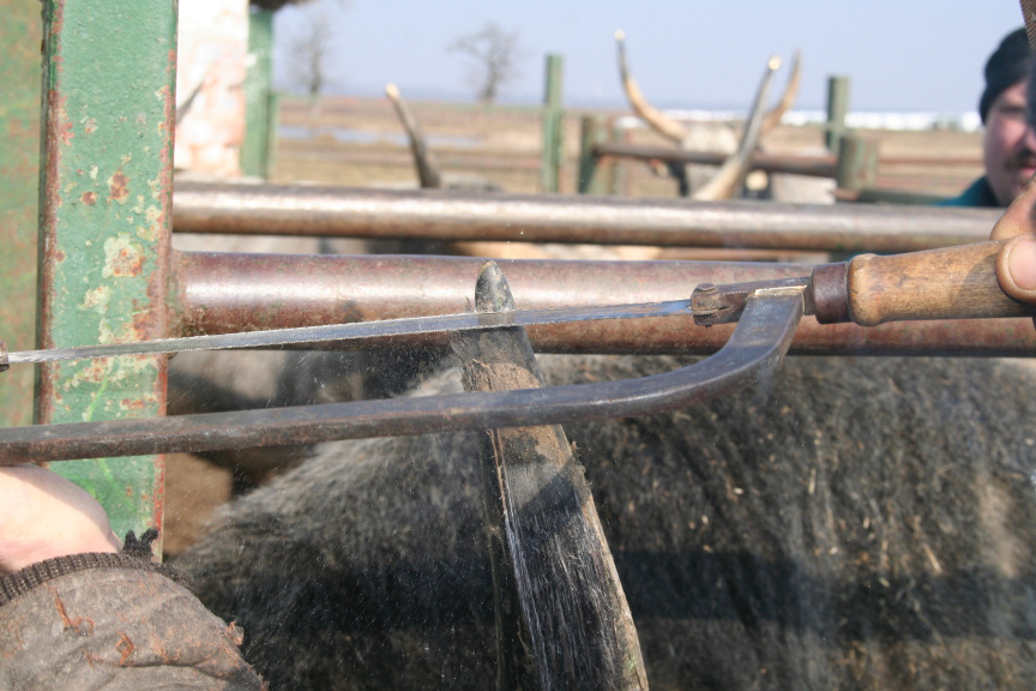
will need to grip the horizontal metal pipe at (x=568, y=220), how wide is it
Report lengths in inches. about 2.2 inches
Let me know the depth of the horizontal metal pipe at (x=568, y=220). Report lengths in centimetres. about 202.7 centimetres
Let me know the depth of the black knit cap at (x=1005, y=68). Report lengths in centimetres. about 231.0 centimetres
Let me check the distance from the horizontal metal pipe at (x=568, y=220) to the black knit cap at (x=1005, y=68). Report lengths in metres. about 0.783 metres
